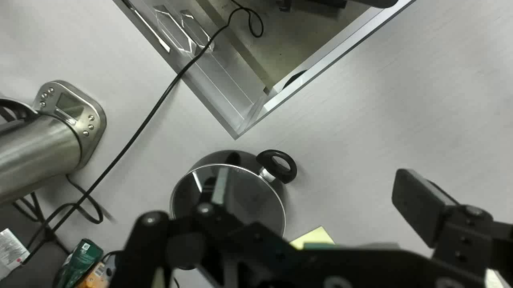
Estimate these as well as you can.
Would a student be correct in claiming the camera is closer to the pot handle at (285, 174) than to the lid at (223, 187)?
no
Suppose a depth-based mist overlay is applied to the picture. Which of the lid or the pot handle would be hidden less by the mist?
the lid
